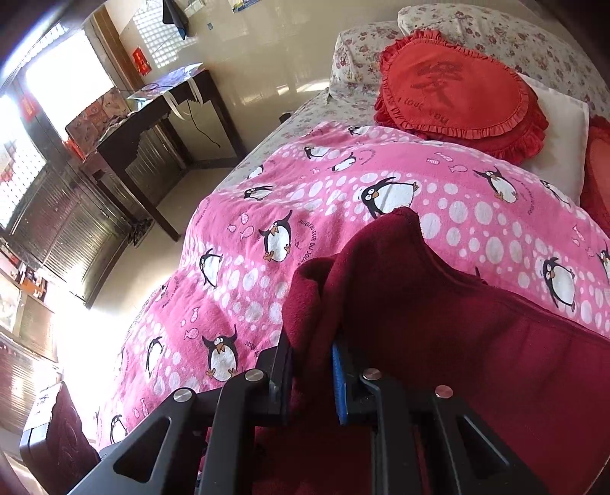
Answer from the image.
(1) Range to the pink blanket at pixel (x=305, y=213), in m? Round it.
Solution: 0.24 m.
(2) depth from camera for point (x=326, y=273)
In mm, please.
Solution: 120 mm.
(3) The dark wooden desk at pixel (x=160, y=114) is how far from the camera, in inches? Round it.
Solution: 35 in.
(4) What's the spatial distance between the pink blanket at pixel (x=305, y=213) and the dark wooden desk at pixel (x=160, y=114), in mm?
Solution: 1297 mm.
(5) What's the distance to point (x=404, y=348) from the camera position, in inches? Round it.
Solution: 5 in.
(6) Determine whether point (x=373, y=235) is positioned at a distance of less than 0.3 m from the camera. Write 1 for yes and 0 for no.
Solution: 1
